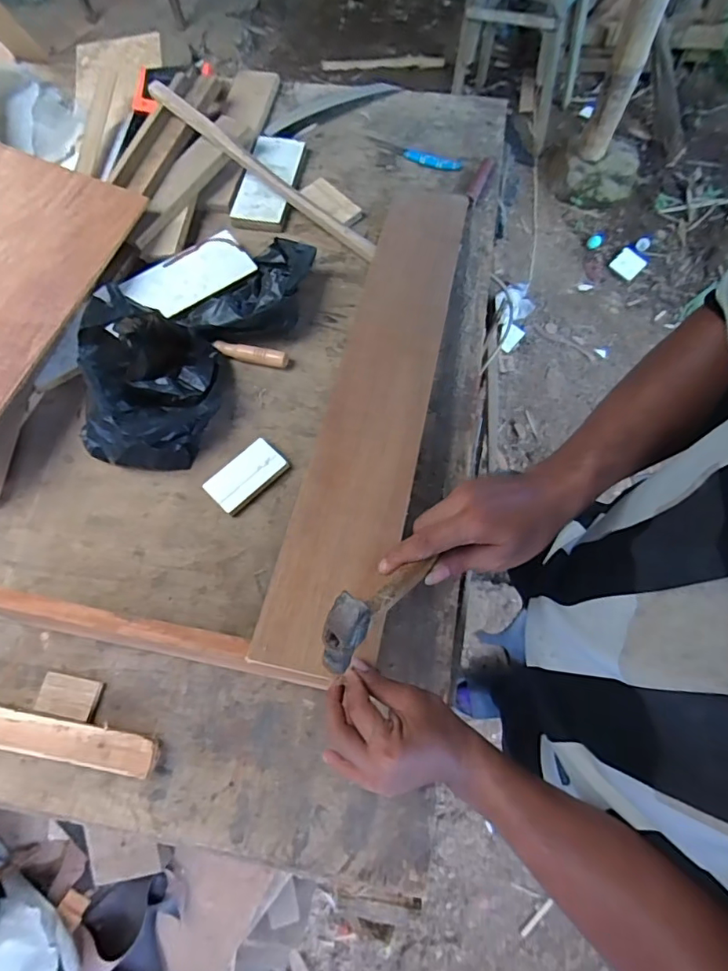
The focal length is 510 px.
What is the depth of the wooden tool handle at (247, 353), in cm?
75.2
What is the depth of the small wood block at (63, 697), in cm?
59.2
